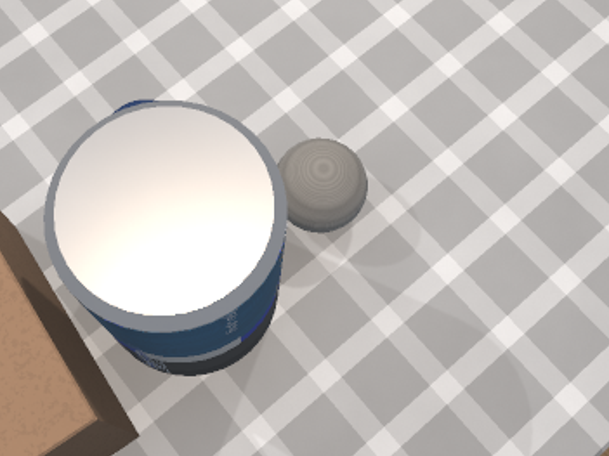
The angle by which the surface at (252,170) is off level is 0°.
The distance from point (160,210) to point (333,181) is 0.100 m.
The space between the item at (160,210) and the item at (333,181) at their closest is 0.011 m.
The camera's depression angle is 72°.
